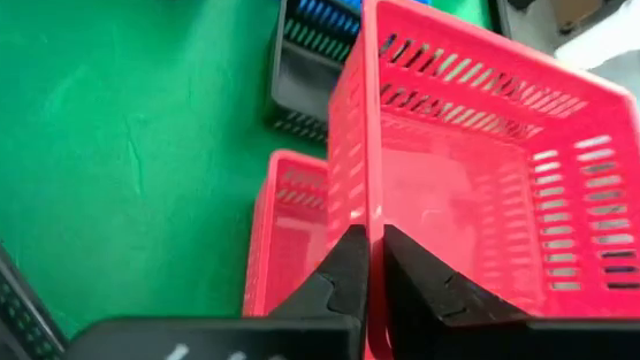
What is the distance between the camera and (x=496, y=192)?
0.611 ft

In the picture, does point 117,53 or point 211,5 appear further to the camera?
point 211,5

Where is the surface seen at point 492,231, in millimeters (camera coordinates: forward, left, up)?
(181, -85, -26)

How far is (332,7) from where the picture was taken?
27.8cm

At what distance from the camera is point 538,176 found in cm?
19.3

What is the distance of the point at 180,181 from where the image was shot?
22.6cm

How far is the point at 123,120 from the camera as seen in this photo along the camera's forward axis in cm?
22.0

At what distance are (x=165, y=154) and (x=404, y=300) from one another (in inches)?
7.51

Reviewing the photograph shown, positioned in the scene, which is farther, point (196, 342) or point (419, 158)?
point (419, 158)

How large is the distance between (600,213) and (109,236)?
24.4 centimetres

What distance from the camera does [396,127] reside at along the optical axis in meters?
0.17

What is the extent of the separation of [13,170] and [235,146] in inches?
4.55

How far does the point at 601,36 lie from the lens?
2.61 m

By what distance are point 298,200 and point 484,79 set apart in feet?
0.44

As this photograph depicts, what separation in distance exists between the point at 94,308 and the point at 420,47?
0.19 meters

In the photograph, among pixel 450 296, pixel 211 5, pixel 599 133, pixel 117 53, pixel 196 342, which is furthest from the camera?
pixel 211 5

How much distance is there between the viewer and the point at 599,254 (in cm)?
16.7

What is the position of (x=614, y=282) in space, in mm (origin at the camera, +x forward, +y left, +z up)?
(161, -132, -46)

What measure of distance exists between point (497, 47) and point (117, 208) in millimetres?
198

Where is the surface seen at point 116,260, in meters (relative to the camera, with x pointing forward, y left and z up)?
(0.196, 0.105, -0.042)

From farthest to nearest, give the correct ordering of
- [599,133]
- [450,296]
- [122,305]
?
[122,305], [599,133], [450,296]

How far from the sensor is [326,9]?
0.28 m
